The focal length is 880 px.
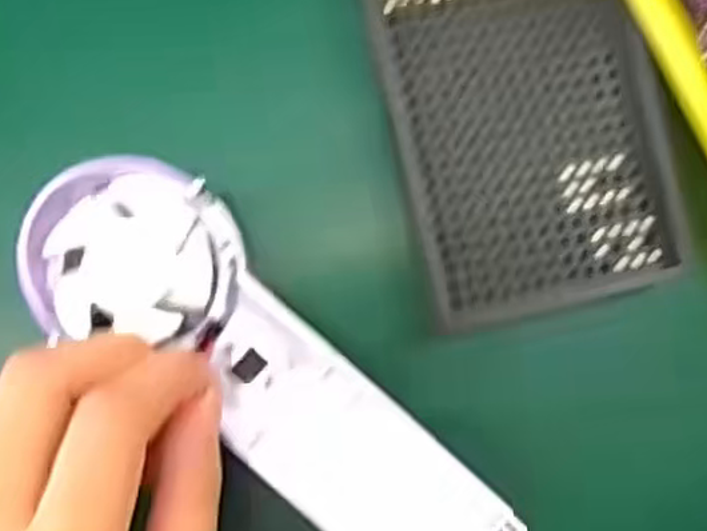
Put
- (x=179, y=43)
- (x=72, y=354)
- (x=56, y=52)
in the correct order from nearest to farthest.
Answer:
(x=72, y=354)
(x=56, y=52)
(x=179, y=43)

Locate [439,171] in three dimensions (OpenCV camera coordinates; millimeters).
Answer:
(30, -33, 307)

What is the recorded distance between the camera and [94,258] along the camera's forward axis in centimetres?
26.4

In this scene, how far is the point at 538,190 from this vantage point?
31.0 cm

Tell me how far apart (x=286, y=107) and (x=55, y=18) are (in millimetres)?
146

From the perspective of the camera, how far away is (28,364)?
0.226m

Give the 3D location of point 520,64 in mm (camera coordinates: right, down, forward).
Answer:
(59, -71, 312)

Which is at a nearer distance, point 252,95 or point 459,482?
point 459,482

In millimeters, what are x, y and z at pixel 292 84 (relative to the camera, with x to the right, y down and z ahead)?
(-36, -109, 532)

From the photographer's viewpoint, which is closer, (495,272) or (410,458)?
(410,458)

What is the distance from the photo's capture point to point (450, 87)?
308 mm

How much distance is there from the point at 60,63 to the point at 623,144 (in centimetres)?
28.0

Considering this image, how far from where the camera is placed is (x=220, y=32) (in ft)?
1.655

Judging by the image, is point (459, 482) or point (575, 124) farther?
point (575, 124)

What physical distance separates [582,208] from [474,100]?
0.175 ft

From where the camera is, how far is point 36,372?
0.741 ft

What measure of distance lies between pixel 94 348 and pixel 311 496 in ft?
0.268

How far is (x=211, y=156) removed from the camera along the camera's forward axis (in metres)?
0.507

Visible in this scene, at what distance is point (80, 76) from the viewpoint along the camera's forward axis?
44.9cm

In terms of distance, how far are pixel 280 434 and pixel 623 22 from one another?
0.601ft

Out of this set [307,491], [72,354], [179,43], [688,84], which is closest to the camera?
[72,354]

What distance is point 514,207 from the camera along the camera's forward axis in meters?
0.310

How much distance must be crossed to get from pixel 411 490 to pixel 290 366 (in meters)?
0.055
